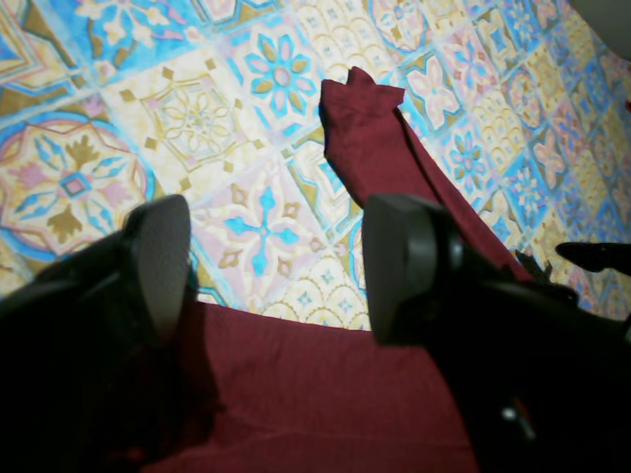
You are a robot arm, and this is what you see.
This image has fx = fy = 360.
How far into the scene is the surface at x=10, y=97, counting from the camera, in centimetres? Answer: Approx. 18.3 cm
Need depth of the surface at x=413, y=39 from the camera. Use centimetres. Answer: Approx. 39.6 cm
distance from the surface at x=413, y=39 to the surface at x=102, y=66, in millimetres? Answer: Approx. 319 mm
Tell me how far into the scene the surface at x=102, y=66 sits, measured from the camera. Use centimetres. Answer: Approx. 21.3 cm
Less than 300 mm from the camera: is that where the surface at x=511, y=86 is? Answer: Nope
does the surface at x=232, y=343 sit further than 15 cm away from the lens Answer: Yep
